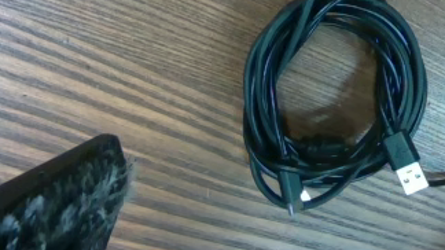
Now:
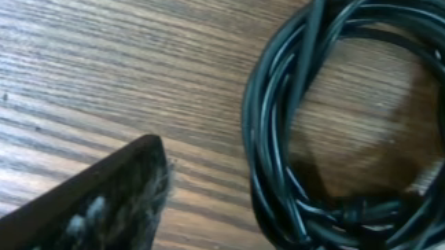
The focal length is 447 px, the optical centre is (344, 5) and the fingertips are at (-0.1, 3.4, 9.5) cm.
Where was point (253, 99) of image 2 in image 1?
[256, 62]
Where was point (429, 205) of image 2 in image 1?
[363, 148]
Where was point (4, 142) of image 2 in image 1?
[60, 74]
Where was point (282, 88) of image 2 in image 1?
[277, 56]
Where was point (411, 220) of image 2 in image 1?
[351, 157]
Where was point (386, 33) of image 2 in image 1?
[350, 25]
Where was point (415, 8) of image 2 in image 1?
[370, 11]
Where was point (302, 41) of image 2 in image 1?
[296, 24]
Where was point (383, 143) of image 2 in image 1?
[333, 105]
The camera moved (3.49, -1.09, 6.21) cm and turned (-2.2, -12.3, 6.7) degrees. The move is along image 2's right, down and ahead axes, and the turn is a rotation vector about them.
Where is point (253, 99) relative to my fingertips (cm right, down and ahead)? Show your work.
Match in image 1: (256, 62)
Lens distortion: small
Without the rotation = (256, 62) rotated by (2.2, 12.3, -6.7) degrees = (359, 48)
Parallax in x = 359 − 253 = 106 px
Pixels from centre = 359 − 344 = 15 px
Depth = (focal length × move right − pixels from centre × move ahead) ÷ parallax = (447 × 3.49 − 15 × 6.21) ÷ 106 = (1560.03 − 93.15) ÷ 106 = 1466.88 ÷ 106 = 13.8 cm
Right of the camera = (x − centre x) × depth ÷ focal length = (253 − 344) × 13.8 ÷ 447 = -2.8 cm
Down from the camera = (y − centre y) × depth ÷ focal length = (99 − 5) × 13.8 ÷ 447 = 2.9 cm
Offset = (right, down, depth) − fingertips = (-2.8, 2.9, 13.8) − (-0.1, 3.4, 9.5) = (-2.7, -0.5, 4.3) cm
Is that point where the fingertips would close? no
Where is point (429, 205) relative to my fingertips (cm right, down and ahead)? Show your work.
Match in image 1: (363, 148)
Lens distortion: small
Without the rotation = (363, 148) rotated by (2.2, 12.3, -6.7) degrees = (477, 125)
Parallax in y = 125 − 205 = -80 px
Pixels from centre = 125 − 5 = 120 px
Depth = (focal length × move down − pixels from centre × move ahead) ÷ parallax = (447 × (-1.09) − 120 × 6.21) ÷ (-80) = (-487.23 − 745.2) ÷ (-80) = -1232.43 ÷ (-80) = 15.4 cm
Right of the camera = (x − centre x) × depth ÷ focal length = (429 − 344) × 15.4 ÷ 447 = 2.9 cm
Down from the camera = (y − centre y) × depth ÷ focal length = (205 − 5) × 15.4 ÷ 447 = 6.9 cm
Offset = (right, down, depth) − fingertips = (2.9, 6.9, 15.4) − (-0.1, 3.4, 9.5) = (3.0, 3.5, 5.9) cm
Is that point where the fingertips would close? no
